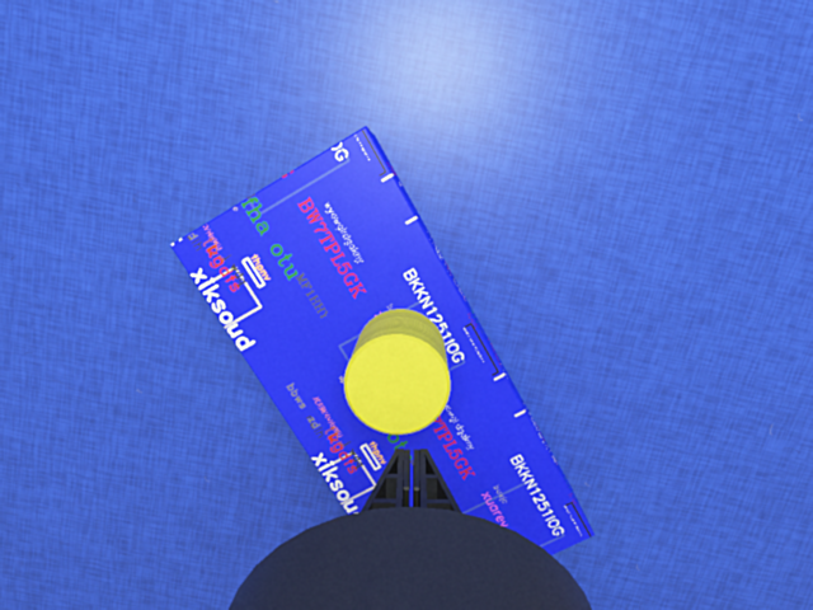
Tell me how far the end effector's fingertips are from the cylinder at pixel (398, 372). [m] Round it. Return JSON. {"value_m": 0.04}
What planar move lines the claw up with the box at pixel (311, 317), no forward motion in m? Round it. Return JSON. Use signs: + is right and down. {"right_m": -0.05, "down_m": -0.02}
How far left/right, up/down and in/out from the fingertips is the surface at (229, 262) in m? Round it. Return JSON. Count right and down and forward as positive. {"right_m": -0.08, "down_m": -0.05, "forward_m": 0.08}
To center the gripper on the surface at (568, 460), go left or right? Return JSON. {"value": "right"}
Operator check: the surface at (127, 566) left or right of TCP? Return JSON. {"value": "left"}
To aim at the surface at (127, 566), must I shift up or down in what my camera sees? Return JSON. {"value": "down"}
